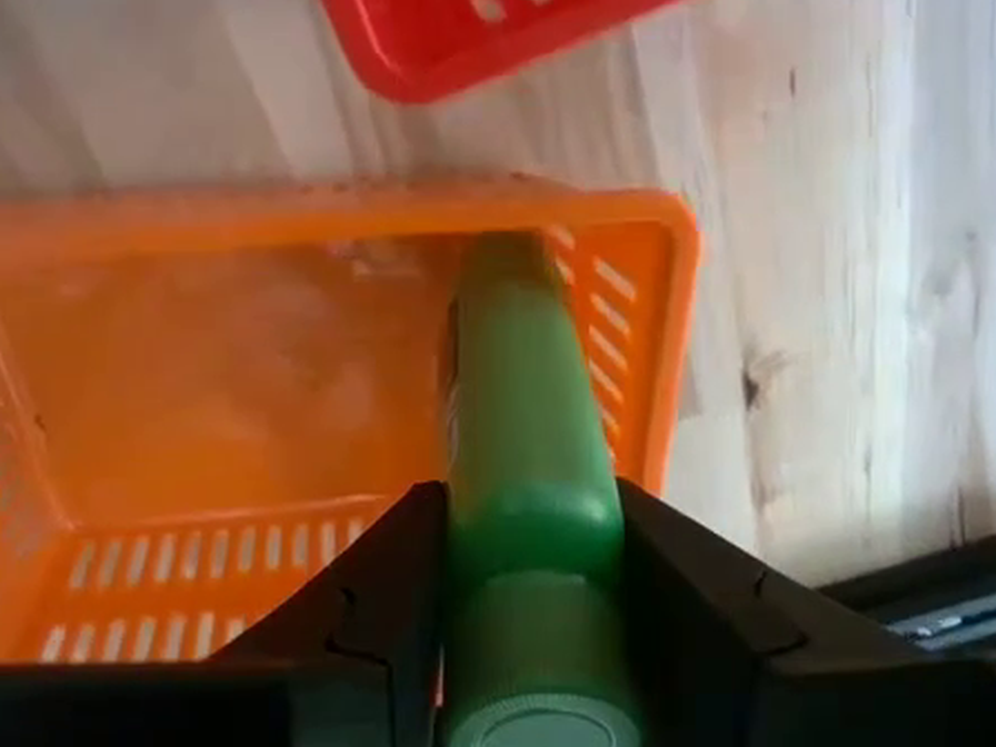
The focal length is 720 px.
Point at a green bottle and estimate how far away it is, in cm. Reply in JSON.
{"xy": [543, 723], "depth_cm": 7.3}
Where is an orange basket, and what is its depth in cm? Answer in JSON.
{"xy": [87, 407], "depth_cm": 17.3}
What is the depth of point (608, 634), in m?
0.080
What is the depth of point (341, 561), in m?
0.077
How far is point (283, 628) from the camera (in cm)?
6.3
